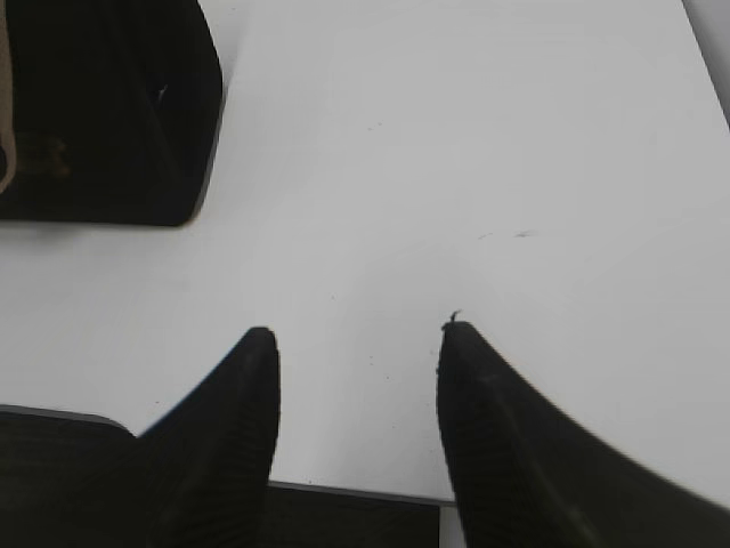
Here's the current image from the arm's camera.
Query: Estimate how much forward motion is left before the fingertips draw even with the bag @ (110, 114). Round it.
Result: 23 cm.
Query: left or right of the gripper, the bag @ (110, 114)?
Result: Left.
